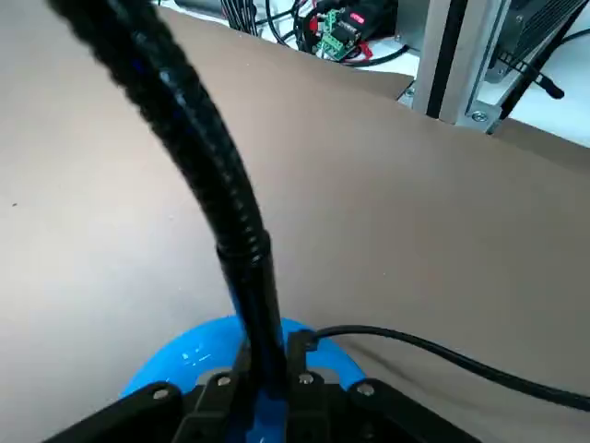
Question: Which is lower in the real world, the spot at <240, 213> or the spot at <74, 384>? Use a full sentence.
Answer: Of the spot at <240, 213> and the spot at <74, 384>, the spot at <74, 384> is lower.

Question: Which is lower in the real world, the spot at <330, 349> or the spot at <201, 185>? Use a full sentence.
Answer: The one that's lower is the spot at <330, 349>.

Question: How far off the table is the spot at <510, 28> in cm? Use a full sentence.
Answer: Measured up from the table, the spot at <510, 28> is at 3.3cm.

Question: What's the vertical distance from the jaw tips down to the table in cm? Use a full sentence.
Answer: The tool tip's height over the table is 3.5cm.

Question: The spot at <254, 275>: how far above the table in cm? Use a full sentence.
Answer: The spot at <254, 275> is 13.3cm above the table.

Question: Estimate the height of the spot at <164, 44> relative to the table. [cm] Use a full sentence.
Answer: Measured up from the table, the spot at <164, 44> is at 17.2cm.

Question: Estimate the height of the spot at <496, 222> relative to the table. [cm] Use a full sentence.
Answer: The spot at <496, 222> is 0.0cm above the table.

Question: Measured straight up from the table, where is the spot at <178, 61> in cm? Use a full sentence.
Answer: Relative to the table, the height of the spot at <178, 61> is 17.0cm.

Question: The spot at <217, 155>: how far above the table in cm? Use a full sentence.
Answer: Measured up from the table, the spot at <217, 155> is at 15.8cm.

